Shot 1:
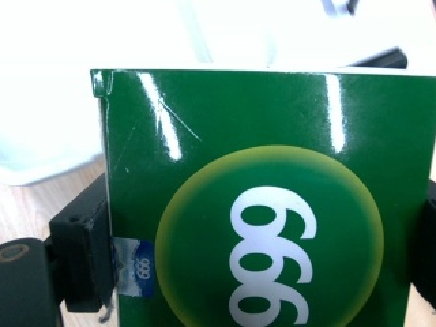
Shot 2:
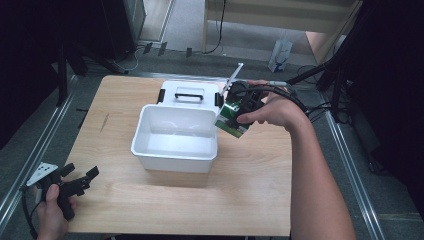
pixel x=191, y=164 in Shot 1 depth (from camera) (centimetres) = 6.9
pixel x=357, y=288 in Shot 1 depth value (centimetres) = 7.3
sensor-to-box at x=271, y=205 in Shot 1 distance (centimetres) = 7.0
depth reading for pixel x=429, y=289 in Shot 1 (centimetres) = 6.8
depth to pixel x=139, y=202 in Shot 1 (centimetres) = 7.2
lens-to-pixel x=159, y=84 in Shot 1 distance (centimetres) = 6.5
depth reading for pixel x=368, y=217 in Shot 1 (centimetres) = 6.9
